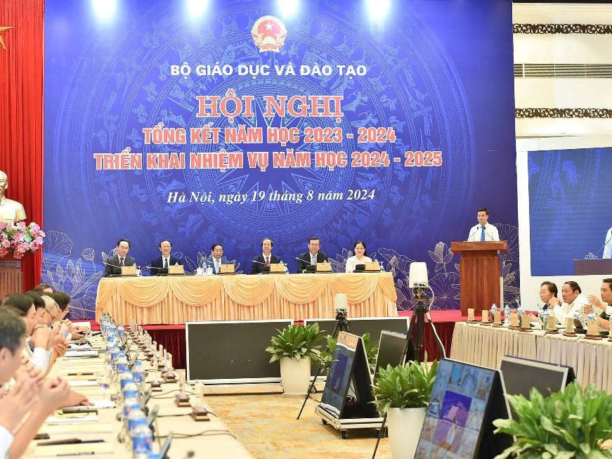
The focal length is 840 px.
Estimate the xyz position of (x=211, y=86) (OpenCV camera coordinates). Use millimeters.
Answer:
(-1403, -2127, 12592)

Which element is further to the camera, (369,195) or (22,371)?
(369,195)

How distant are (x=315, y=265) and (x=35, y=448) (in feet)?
25.9

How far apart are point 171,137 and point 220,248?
79.4 inches

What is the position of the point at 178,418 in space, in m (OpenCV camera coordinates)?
(-0.53, 0.80, 3.55)

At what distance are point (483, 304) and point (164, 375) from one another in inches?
240

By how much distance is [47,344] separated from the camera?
15.5 ft

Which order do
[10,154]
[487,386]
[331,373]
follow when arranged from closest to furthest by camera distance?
[487,386] < [331,373] < [10,154]

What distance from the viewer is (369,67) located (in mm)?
12890

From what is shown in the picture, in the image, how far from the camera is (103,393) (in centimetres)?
414

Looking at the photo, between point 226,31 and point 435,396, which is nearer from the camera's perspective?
point 435,396

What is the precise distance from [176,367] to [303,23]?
5.69 m

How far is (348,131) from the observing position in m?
12.8

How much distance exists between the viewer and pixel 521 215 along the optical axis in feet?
43.8

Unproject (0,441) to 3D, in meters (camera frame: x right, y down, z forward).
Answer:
(-0.80, 0.56, 2.23)

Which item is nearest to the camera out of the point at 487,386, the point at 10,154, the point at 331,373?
the point at 487,386

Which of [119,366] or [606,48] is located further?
[606,48]

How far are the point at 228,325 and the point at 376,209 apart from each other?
168 inches

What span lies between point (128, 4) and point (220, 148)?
8.24 feet

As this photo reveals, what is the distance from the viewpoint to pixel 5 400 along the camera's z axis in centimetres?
228

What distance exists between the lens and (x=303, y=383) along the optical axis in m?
8.60

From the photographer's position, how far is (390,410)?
16.5 ft

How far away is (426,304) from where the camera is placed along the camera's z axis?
6.99m
